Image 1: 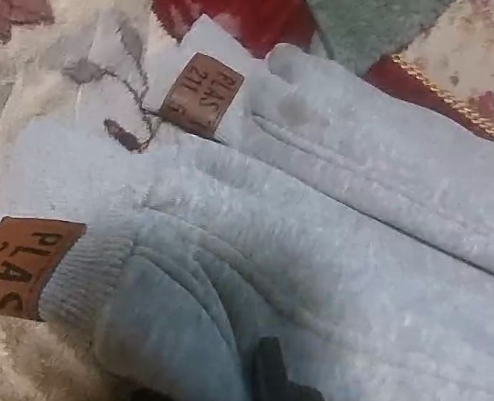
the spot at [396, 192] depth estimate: 21.5 cm.
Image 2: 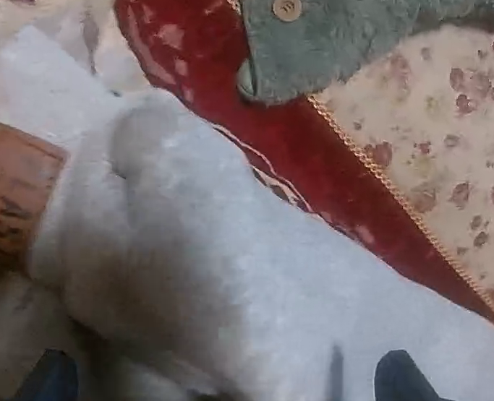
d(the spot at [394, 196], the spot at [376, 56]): 14.7 cm.
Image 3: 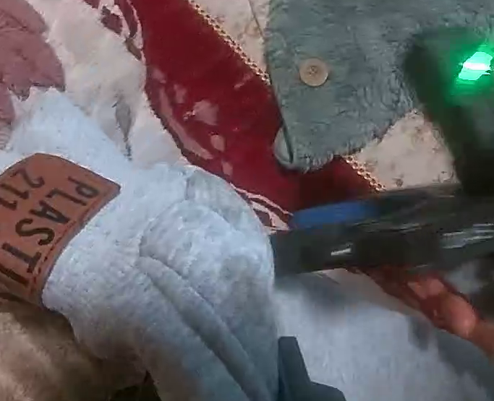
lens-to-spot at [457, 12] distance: 37.4 cm.
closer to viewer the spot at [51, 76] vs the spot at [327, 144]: The spot at [51, 76].
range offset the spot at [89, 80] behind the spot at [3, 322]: 11.2 cm.
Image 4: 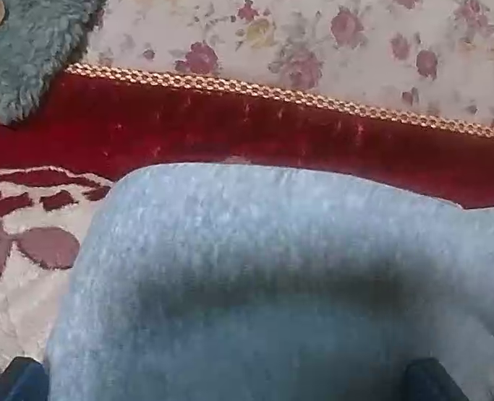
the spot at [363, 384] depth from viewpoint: 10.2 cm.
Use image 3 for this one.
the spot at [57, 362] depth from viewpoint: 17.5 cm.
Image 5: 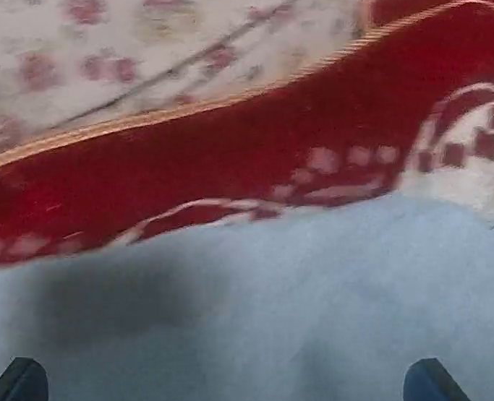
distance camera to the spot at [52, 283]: 18.5 cm.
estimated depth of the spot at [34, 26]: 27.5 cm.
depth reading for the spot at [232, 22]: 35.7 cm.
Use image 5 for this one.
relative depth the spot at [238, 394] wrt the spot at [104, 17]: -13.9 cm.
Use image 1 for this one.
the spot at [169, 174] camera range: 16.0 cm.
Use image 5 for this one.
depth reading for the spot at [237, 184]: 33.5 cm.
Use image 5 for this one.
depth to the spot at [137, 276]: 20.1 cm.
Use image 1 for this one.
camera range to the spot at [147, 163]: 16.4 cm.
